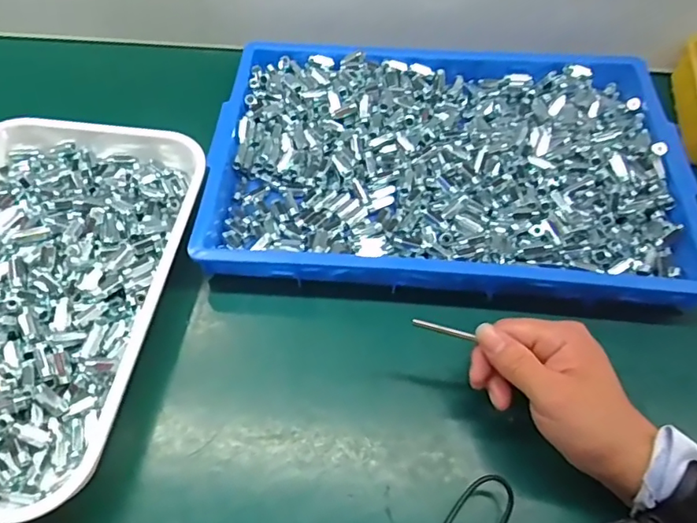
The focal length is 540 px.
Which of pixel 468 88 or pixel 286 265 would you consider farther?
pixel 468 88

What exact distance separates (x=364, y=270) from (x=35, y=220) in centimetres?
28.2

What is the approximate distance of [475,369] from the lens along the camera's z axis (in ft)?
1.243

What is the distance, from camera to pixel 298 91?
566 mm

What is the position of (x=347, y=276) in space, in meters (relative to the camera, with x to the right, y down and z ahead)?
(-0.001, 0.013, 0.460)

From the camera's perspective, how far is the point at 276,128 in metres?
0.549

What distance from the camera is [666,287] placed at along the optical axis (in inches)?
17.07

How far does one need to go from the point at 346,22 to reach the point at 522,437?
527 mm

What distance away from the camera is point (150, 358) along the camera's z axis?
437 mm

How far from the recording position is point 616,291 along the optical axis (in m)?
0.434

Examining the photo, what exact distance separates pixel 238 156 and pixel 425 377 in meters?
0.269

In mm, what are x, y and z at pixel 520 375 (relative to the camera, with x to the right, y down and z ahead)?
(110, 73, 355)

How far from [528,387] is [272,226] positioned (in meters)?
0.258

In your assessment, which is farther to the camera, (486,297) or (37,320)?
(486,297)

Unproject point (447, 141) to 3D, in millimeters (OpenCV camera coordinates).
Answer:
(98, -119, 545)

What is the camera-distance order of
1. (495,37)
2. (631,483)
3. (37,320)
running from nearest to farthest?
(631,483)
(37,320)
(495,37)

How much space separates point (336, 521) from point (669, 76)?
0.585m

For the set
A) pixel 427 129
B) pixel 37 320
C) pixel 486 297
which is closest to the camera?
pixel 37 320

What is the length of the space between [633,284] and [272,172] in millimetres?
325

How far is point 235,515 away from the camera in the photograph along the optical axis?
373 mm

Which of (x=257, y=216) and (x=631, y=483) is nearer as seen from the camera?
(x=631, y=483)

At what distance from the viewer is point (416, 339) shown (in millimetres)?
452

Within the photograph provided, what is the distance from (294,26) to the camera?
66.8 centimetres
